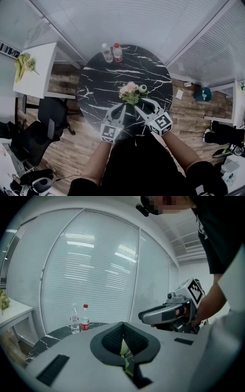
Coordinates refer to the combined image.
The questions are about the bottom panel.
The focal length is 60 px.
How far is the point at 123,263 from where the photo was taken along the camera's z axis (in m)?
0.677

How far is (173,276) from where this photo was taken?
137.2 cm

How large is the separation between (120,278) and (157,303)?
89.6cm

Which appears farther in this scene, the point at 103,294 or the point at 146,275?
the point at 146,275

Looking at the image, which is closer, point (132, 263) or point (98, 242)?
point (98, 242)

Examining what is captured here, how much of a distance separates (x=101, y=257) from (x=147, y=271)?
0.703m

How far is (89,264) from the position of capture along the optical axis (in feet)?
1.701

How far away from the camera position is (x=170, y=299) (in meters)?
0.153

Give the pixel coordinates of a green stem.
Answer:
(123, 349)

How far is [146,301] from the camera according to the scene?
0.868 meters

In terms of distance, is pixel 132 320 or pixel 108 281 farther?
pixel 132 320

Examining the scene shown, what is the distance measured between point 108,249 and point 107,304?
65.2 centimetres

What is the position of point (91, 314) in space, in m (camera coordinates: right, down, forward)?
(-0.328, 0.226, 0.563)

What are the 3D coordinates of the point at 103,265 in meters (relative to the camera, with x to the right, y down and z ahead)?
(-0.207, -0.306, 0.582)

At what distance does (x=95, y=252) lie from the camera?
0.523 meters

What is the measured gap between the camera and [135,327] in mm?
82

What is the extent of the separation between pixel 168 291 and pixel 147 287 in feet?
2.735

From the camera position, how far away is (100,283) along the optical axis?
1.929 ft
